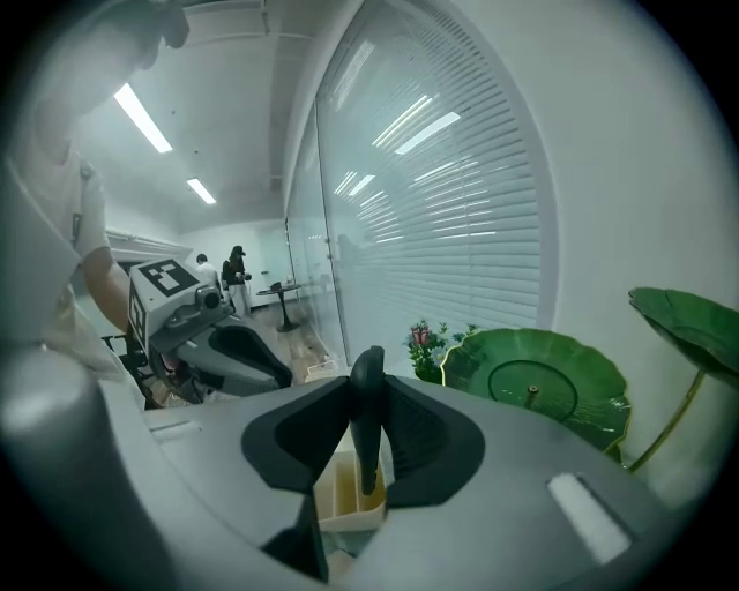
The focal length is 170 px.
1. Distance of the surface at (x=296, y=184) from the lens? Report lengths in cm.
198.1 cm
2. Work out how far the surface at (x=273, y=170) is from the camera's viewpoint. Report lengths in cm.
305.0 cm
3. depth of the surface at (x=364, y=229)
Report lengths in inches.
27.1 in
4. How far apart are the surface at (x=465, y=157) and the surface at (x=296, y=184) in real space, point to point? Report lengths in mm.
2358 mm
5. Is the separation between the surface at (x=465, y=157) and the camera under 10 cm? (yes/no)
no
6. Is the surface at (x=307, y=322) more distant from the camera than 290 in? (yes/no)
no
